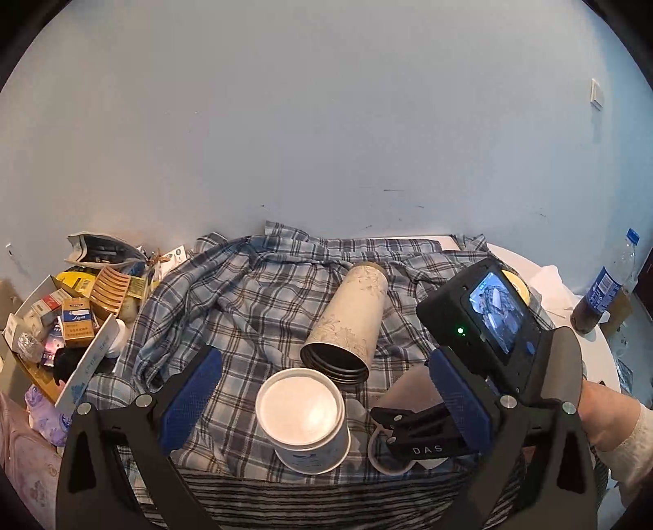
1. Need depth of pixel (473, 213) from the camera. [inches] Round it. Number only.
20
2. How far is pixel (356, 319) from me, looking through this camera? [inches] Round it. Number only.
11
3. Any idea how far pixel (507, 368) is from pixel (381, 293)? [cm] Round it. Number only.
24
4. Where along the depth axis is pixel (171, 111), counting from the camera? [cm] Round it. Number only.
31
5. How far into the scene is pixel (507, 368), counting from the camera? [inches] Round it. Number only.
4
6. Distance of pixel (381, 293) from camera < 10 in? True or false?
false
